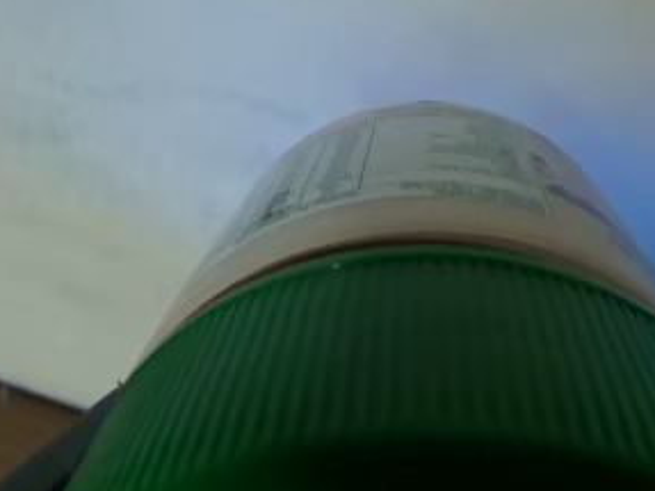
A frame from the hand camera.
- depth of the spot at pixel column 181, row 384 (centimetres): 6.7
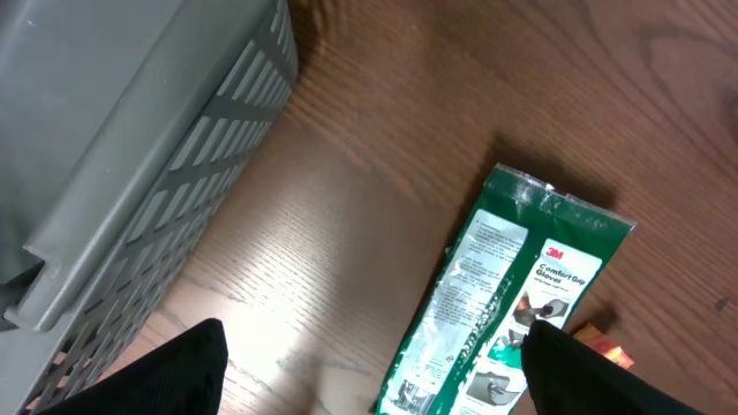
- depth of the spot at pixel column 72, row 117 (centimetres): 35.8
